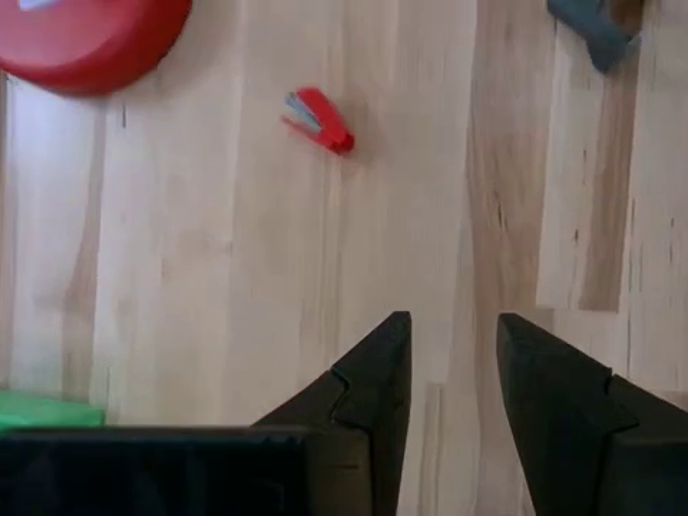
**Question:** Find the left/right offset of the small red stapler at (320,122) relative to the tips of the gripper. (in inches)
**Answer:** The left/right displacement of the small red stapler at (320,122) relative to the tool tip is 2.4 inches to the left.

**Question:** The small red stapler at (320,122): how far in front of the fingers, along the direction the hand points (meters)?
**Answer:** Depth-wise, along the approach, the small red stapler at (320,122) lies in front of the fingers by 0.167 meters.

